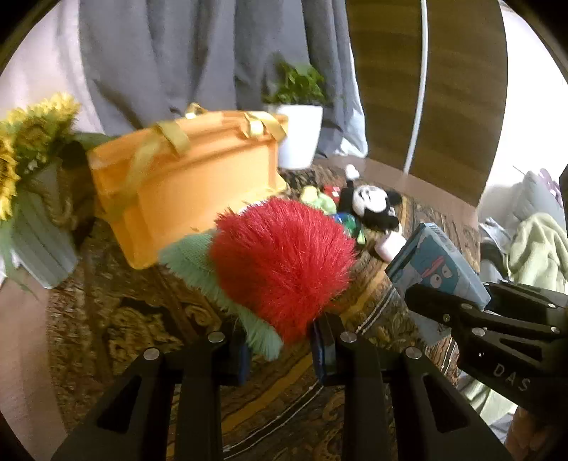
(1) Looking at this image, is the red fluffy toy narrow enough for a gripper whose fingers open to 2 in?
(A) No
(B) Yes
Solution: A
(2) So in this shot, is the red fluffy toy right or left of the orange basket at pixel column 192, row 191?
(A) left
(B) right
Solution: B
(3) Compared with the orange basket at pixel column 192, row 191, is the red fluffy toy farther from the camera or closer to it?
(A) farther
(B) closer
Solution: B
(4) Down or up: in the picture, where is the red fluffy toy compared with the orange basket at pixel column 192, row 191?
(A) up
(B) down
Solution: B
